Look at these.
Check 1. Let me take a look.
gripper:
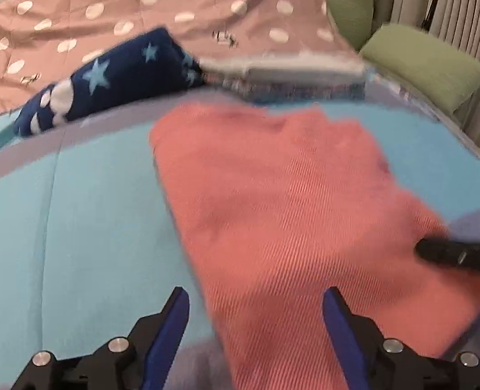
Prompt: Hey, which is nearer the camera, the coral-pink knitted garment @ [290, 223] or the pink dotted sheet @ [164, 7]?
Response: the coral-pink knitted garment

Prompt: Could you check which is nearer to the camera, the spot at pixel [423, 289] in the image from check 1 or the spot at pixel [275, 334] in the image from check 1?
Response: the spot at pixel [275, 334] in the image from check 1

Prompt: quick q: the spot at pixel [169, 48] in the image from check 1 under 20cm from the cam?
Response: no

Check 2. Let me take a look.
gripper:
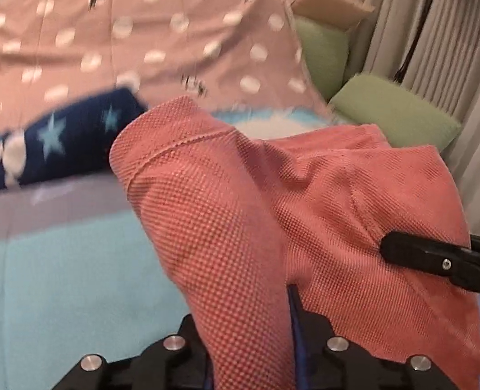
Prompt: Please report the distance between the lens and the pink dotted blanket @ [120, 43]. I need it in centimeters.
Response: approximately 75.5cm

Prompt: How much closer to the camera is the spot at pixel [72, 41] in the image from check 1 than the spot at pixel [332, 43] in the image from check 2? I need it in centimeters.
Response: 45.1cm

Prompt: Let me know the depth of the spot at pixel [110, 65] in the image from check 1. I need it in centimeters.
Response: approximately 35.2cm

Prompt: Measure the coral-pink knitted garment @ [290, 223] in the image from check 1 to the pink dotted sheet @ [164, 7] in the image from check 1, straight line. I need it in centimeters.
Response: approximately 97.8cm

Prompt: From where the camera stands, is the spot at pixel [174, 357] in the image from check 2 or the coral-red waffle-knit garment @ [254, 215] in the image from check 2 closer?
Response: the spot at pixel [174, 357] in the image from check 2

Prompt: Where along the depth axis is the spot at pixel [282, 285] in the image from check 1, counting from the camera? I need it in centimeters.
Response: approximately 13.0cm

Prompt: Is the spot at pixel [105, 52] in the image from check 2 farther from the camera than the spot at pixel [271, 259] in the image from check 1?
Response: yes

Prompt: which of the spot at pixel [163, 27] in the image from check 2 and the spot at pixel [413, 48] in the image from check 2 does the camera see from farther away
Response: the spot at pixel [413, 48] in the image from check 2

